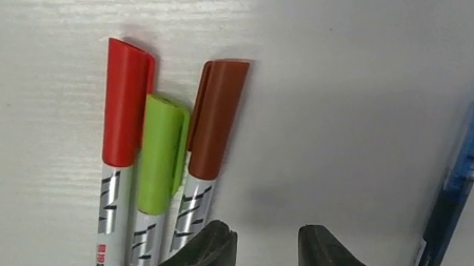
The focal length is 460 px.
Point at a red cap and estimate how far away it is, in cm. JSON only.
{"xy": [132, 61], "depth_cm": 14.3}
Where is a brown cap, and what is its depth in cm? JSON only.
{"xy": [224, 73], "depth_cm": 14.4}
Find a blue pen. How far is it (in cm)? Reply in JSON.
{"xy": [445, 215], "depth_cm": 16.3}
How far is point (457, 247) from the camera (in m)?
0.175
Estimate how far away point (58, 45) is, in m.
0.151
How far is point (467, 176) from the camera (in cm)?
15.7
